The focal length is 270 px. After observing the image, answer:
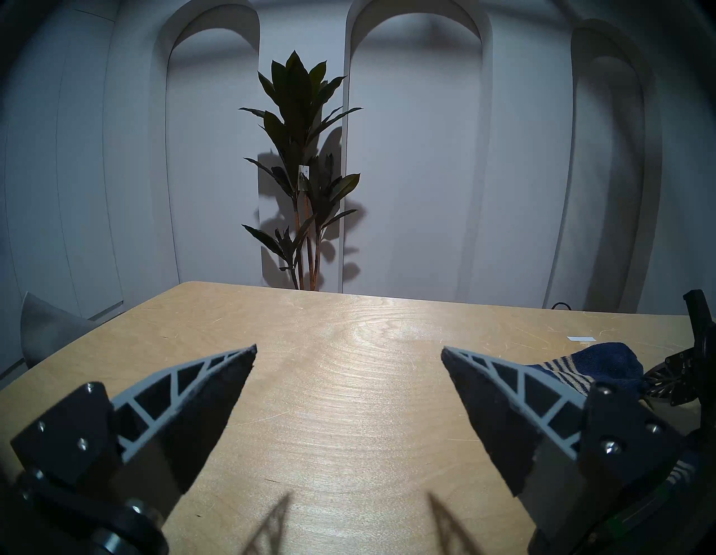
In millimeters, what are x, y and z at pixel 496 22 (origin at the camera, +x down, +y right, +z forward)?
(-1386, 785, 1178)

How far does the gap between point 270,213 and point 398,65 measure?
46.46 inches

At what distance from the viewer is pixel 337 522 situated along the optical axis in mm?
139

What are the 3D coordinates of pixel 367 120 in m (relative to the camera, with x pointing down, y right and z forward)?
(-0.945, 0.093, 1.599)

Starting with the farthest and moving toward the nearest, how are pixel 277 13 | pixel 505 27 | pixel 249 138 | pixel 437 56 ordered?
pixel 249 138
pixel 437 56
pixel 277 13
pixel 505 27

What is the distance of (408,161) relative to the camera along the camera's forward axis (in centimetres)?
164.1

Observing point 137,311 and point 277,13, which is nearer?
point 137,311

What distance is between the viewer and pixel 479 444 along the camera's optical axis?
193 millimetres

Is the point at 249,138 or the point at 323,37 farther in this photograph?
the point at 249,138

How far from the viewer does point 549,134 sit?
52.26 inches

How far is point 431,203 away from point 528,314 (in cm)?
139.6

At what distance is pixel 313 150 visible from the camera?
1.476 metres

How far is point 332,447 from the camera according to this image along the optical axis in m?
0.191

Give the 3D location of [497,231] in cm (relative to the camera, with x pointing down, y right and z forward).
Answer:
(-25.6, 84.4, 153.1)

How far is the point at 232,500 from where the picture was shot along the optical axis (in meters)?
0.145

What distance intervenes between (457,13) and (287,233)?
1694 millimetres

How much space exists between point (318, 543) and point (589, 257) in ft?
7.446

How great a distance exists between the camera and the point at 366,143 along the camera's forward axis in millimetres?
1638

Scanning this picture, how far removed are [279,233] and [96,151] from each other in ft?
4.857

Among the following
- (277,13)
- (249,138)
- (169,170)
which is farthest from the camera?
(169,170)

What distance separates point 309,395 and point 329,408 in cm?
2.5

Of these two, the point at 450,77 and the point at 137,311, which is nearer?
the point at 137,311

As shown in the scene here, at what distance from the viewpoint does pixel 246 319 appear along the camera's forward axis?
0.375 m
